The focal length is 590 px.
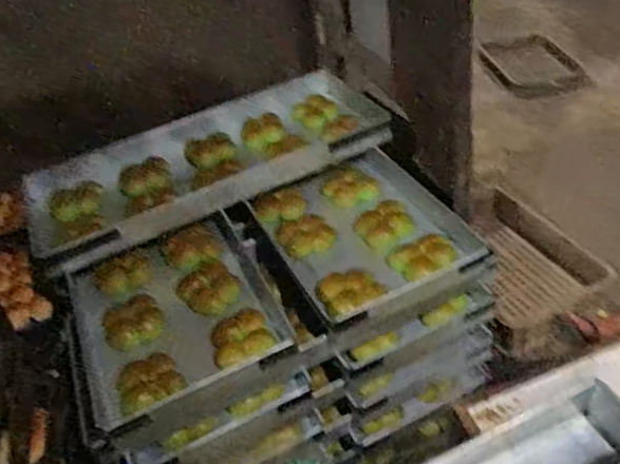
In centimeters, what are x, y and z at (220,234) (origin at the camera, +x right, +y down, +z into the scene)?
(-19.8, 0.6, 132.0)

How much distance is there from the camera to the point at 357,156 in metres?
1.44

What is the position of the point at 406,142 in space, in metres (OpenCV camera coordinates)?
(0.239, -0.222, 1.460)

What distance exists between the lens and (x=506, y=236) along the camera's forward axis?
7.254 feet

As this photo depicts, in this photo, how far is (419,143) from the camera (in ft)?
4.73

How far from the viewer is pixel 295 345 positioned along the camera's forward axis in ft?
3.42

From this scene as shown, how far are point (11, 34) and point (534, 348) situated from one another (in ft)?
5.36

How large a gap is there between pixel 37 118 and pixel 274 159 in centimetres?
50.2

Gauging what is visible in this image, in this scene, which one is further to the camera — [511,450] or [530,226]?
[530,226]

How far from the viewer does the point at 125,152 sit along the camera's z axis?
147.3 cm

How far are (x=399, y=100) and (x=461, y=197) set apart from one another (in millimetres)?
289

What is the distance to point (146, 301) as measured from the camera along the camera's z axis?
1203 mm

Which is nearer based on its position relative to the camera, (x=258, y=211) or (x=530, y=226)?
(x=258, y=211)

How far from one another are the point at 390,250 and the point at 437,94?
0.42 m

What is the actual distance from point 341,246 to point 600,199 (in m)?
1.56

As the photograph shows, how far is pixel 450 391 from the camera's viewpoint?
137.3 centimetres

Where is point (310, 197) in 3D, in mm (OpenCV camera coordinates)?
(0, -79, 1364)

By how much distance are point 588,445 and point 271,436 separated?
0.64 metres

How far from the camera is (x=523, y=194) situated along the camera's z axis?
8.018 feet

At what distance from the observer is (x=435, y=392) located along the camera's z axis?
1.36m

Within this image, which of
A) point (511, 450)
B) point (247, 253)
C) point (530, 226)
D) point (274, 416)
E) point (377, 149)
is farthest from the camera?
point (530, 226)

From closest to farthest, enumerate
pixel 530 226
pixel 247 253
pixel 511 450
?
1. pixel 511 450
2. pixel 247 253
3. pixel 530 226

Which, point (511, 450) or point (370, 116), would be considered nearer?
point (511, 450)
